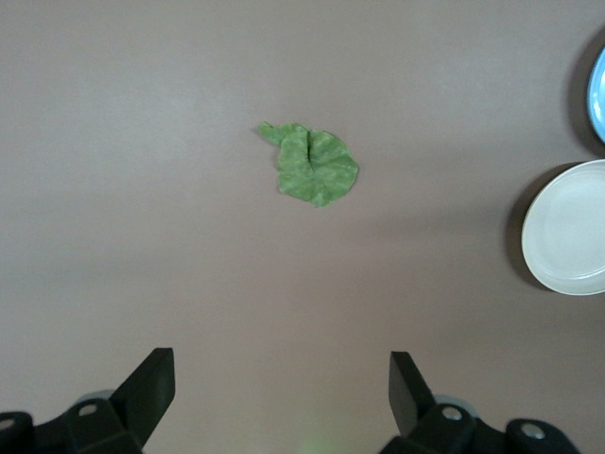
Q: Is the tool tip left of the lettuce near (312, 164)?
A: Yes
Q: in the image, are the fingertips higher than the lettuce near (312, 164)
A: No
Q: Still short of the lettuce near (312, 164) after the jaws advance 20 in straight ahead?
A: No
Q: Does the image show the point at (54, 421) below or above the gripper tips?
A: Below
